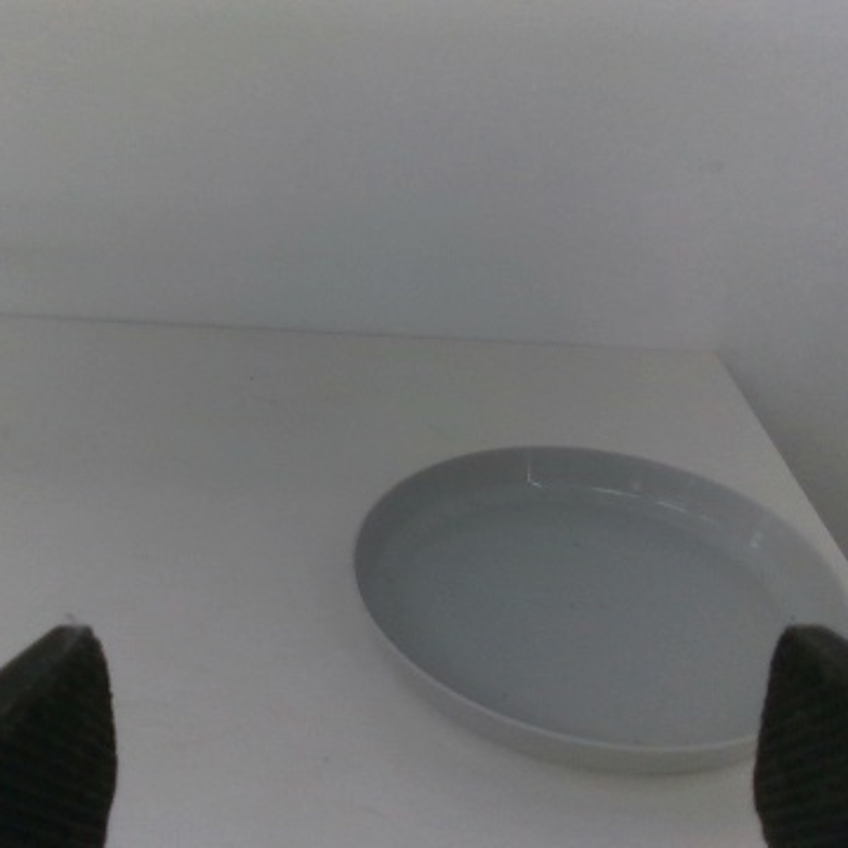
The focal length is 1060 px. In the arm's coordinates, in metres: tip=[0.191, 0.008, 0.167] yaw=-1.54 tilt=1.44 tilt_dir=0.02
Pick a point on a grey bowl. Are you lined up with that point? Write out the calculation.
Grey bowl: pixel (599, 587)
Spot straight below the gripper: below the image
Gap right in the image ≈ 0.092 m
Gap up in the image ≈ 0.253 m
Image right, in the arm's axes = (cos(yaw), sin(yaw)) = (cos(-1.54), sin(-1.54)) = (0.031, -1.000)
Image up, in the arm's axes = (-sin(yaw), cos(yaw)) = (1.000, 0.031)
Move = gap right × image right + gap up × image up = 0.092 × (0.031, -1.000) + 0.253 × (1.000, 0.031) = (0.256, -0.084) m
New position = tip + move = (0.191, 0.008) + (0.256, -0.084) = (0.447, -0.076) m
Distance to move = √(0.256² + (-0.084)²) = 0.269 m
Lined up (within 0.02 m)? 0.269 ≥ 0.02, so no
